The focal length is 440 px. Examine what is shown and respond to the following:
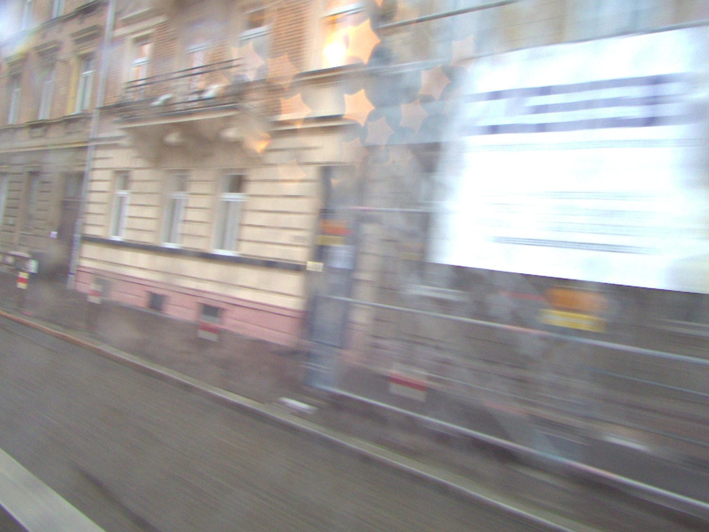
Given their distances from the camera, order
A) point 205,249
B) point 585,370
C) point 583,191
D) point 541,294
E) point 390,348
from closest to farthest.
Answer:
1. point 583,191
2. point 585,370
3. point 541,294
4. point 390,348
5. point 205,249

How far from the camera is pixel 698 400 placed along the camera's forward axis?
4.83 m

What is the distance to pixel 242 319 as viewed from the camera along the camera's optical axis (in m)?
9.14

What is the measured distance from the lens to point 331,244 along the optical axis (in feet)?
27.4

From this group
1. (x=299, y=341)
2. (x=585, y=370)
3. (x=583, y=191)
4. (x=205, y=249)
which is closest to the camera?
(x=583, y=191)

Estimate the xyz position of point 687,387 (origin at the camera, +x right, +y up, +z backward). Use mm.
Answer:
(3957, -1383, -4904)

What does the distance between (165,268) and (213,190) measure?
2309mm

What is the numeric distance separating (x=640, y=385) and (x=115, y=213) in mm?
13098

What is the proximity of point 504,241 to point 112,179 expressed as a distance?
1215 cm

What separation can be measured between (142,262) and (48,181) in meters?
6.21

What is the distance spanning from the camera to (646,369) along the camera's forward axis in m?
5.10

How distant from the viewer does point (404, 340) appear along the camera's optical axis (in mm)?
6745

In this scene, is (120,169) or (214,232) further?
(120,169)

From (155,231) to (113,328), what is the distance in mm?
3924

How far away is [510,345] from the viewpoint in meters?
6.09

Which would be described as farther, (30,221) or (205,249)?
(30,221)

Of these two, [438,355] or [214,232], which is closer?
[438,355]

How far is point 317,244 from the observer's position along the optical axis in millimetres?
8587

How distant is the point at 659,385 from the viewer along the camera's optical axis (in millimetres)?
4863

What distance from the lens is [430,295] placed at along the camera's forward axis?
7173 mm

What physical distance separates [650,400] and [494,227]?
319 centimetres

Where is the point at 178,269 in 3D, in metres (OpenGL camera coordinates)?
(-4.11, -0.10, -10.56)

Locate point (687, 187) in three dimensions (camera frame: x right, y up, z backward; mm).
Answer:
(2552, 580, -3209)
